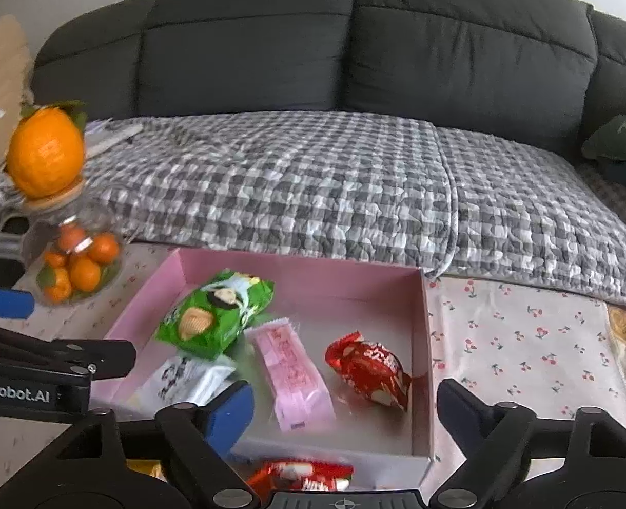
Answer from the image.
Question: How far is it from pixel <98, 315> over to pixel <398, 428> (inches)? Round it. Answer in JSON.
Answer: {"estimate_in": 13}

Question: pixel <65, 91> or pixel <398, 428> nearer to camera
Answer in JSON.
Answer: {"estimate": "pixel <398, 428>"}

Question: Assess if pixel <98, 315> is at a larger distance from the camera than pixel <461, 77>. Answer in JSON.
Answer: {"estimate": false}

